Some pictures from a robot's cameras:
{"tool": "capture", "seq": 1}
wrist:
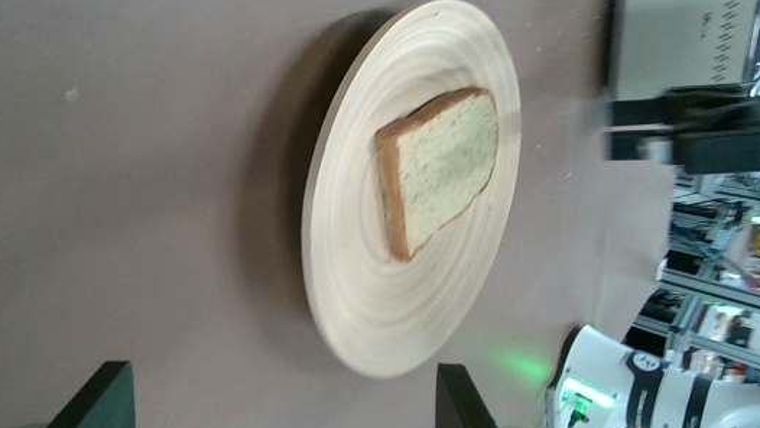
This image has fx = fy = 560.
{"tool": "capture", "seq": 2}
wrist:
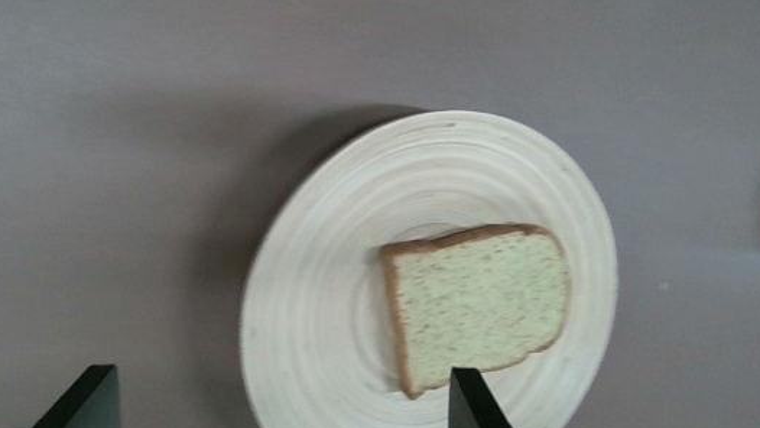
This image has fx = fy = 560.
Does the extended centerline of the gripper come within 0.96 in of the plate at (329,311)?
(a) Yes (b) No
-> b
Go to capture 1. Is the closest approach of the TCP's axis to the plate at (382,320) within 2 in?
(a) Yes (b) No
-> b
